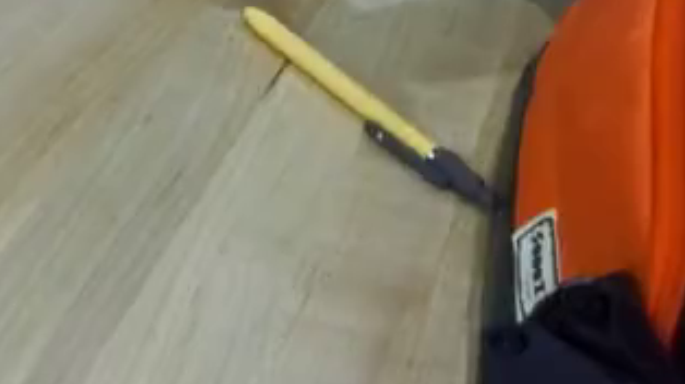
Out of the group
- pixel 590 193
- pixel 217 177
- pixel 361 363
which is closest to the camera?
pixel 590 193

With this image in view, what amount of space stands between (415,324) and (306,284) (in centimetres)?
4.0

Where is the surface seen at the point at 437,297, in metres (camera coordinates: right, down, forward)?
(0.034, 0.038, 0.284)

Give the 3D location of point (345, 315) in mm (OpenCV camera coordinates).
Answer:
(1, 42, 274)

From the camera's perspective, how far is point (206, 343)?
0.262 metres

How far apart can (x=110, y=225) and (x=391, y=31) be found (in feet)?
0.545

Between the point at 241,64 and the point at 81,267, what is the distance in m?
0.119

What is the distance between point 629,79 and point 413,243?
0.343 feet

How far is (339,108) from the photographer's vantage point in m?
0.343

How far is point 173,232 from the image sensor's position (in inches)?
11.42

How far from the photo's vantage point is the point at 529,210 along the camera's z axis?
0.253 metres

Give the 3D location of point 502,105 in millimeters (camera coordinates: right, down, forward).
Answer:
(73, -39, 359)

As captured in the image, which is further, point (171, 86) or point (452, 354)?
point (171, 86)

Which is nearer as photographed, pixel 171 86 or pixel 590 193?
pixel 590 193

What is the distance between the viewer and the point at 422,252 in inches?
11.68

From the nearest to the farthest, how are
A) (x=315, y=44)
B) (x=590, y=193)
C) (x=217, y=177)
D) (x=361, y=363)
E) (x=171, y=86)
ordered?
(x=590, y=193) → (x=361, y=363) → (x=217, y=177) → (x=171, y=86) → (x=315, y=44)

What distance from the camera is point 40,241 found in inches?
11.07

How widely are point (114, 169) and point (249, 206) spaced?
0.050 metres

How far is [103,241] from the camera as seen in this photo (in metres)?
0.284

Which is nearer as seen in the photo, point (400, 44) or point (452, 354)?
point (452, 354)

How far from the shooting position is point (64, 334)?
0.259 m

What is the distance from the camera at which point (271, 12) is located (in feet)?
1.248

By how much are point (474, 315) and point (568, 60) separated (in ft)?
0.323
